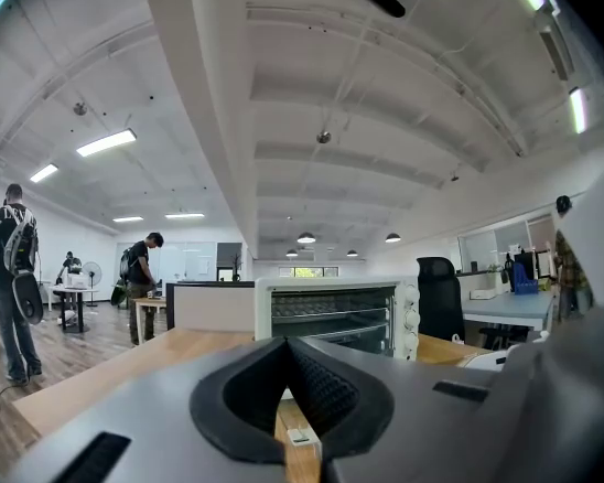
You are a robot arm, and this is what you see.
> Could you estimate how far the spot at pixel (351, 280) is from the camera? In m, please.
about 0.34 metres
> Out of the spot at pixel (160, 302) and the spot at pixel (331, 232), which one is the farther away?
the spot at pixel (331, 232)
> Can you tell how far the spot at pixel (325, 269) is from the camera? In m, please.
about 6.74 metres
> What depth does the camera see the spot at pixel (152, 291) at? In m, please.
about 1.66 metres
